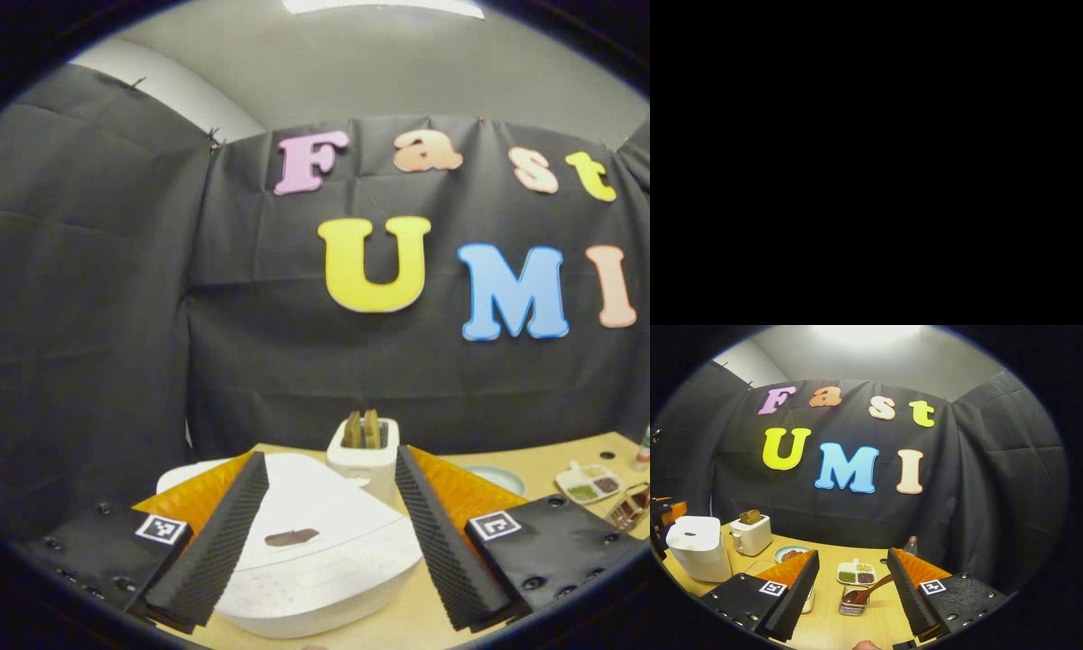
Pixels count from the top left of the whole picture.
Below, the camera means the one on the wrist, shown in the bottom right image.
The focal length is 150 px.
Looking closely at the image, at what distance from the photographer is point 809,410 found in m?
0.802

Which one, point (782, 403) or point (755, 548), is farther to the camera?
point (782, 403)

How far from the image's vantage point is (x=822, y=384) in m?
0.806

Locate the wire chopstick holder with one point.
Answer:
(853, 606)

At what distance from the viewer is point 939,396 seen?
0.941 metres

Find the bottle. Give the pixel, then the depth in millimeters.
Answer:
[909, 546], 493 millimeters

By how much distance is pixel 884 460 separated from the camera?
856 millimetres

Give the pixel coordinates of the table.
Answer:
[833, 623]

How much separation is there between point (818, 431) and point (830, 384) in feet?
1.646

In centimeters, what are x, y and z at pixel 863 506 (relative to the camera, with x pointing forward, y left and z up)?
(83.6, 1.9, -12.6)

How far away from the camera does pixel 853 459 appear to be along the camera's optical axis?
0.833 meters

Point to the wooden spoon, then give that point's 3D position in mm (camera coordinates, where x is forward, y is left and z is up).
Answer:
[866,592], at (280, -7, -305)

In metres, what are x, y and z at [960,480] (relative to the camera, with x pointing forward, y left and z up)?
(0.804, -0.615, 0.054)

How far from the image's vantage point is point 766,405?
747mm

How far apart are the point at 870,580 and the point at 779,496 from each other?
0.737 meters

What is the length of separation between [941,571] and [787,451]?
961mm

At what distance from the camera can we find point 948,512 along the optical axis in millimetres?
785

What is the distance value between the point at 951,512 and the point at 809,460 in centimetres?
94.0

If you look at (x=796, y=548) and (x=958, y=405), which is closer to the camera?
(x=796, y=548)

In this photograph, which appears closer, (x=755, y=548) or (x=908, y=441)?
(x=755, y=548)

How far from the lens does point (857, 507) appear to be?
2.733 feet
